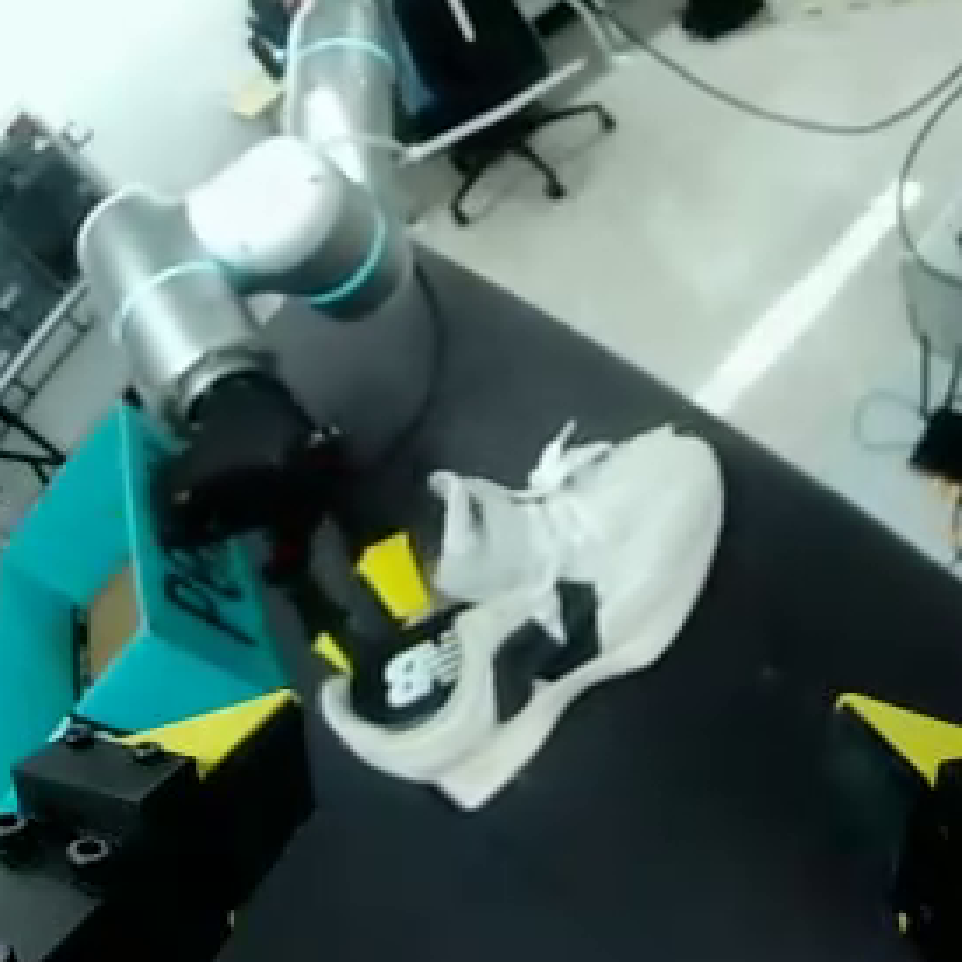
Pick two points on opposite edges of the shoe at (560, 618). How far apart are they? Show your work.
True span ~ 13.7 cm
Opposite edges: (448, 548), (637, 667)
Span in the image = sqrt((637 - 448)**2 + (667 - 548)**2) = 223 px
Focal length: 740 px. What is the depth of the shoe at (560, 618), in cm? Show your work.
Distance = focal length * true span / span in the image = 740 * 13.7 / 223 = 45.5 cm
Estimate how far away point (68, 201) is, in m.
2.16
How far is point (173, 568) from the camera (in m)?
0.56
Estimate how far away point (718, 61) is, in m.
2.50
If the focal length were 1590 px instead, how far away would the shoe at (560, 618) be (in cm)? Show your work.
Distance = focal length * true span / span in the image = 1590 * 13.7 / 223 = 97.7 cm
